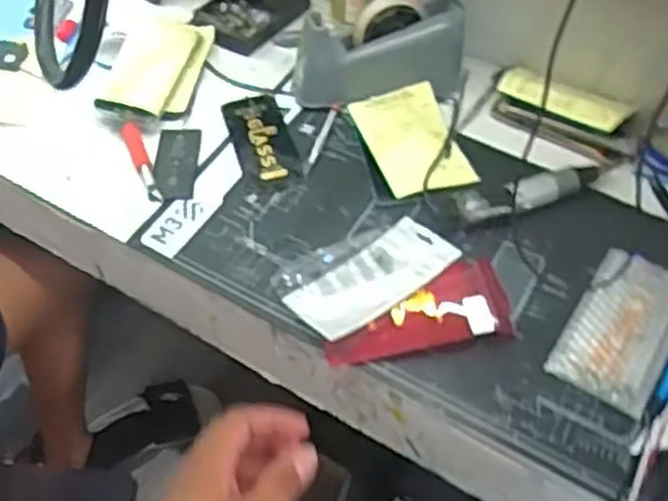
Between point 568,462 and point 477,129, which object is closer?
point 568,462

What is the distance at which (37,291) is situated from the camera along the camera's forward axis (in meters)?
1.09

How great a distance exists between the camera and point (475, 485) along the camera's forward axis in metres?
0.77

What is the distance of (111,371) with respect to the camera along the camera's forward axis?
1.47 meters

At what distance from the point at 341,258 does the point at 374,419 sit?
16.5 cm

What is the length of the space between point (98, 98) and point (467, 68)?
445 millimetres

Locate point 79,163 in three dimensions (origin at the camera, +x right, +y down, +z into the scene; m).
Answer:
(-0.279, -0.095, 0.851)

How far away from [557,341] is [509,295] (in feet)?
0.22

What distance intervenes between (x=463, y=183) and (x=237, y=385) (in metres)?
0.77

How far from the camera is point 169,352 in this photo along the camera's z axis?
4.852 feet

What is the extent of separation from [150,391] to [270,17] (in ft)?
2.60

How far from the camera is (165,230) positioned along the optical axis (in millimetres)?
814

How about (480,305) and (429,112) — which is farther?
(429,112)

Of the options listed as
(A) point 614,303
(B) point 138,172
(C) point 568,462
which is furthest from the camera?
(B) point 138,172

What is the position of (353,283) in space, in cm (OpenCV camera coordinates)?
(1.9, 3.3, 77.1)

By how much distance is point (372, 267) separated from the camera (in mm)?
787

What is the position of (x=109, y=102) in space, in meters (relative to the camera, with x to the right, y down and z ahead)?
(-0.255, -0.169, 0.883)

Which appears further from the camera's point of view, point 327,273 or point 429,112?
point 429,112

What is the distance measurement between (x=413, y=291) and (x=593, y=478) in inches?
8.98

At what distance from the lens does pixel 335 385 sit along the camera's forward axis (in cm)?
77.8

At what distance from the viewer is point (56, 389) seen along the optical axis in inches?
45.11

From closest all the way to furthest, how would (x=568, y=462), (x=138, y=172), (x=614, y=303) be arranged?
(x=568, y=462)
(x=614, y=303)
(x=138, y=172)

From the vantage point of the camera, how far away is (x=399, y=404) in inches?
28.99
